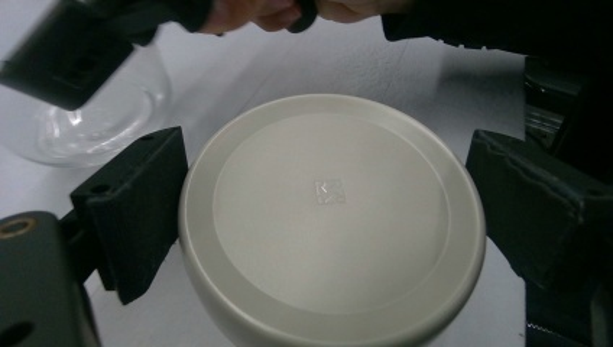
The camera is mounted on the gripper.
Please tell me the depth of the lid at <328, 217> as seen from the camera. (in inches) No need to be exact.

3

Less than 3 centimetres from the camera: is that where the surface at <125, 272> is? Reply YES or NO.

NO

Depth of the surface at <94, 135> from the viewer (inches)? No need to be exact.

8

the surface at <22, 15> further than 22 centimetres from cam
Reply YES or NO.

YES

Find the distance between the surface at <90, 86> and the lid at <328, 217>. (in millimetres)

92

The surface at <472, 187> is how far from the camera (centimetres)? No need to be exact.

8

